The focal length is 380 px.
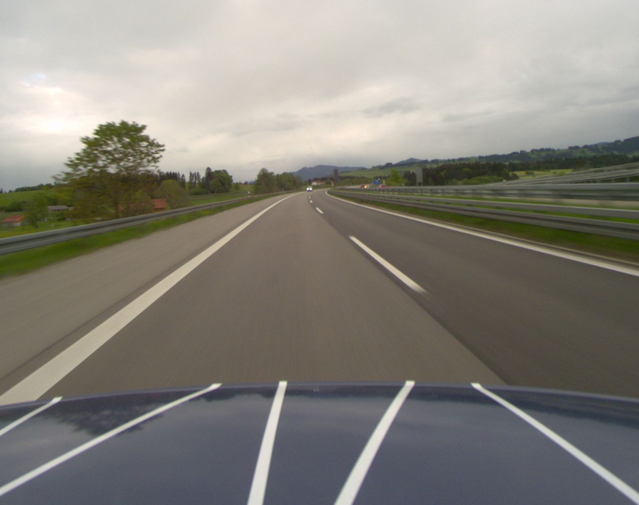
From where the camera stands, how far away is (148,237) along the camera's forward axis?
1349 cm

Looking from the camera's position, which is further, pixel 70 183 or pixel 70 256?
pixel 70 183

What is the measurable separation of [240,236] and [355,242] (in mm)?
4348

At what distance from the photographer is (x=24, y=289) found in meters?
6.51

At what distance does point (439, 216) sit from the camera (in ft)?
55.3

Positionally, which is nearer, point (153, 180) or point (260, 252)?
point (260, 252)

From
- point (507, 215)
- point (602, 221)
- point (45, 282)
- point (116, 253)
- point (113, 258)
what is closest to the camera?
point (45, 282)

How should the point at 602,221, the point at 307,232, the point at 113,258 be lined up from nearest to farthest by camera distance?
the point at 602,221 < the point at 113,258 < the point at 307,232

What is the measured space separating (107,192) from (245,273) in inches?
951

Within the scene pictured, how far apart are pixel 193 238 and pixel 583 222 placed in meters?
11.5

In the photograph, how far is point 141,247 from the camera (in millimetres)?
11248

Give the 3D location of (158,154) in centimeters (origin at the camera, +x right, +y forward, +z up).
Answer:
(-1288, 2783, 763)

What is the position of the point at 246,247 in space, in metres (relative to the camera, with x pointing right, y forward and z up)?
(-2.20, 10.89, 0.17)

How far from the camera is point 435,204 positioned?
18031mm

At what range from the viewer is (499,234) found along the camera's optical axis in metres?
11.9

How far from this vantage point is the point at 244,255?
946cm

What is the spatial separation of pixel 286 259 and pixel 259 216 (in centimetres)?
1353

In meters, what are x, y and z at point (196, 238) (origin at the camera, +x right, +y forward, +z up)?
(-4.47, 13.14, 0.52)

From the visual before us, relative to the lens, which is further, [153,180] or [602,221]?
[153,180]

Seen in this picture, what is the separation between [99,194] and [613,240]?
30.6m

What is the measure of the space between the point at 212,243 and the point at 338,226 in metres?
5.78

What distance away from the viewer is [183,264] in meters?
8.51

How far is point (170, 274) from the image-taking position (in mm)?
7452
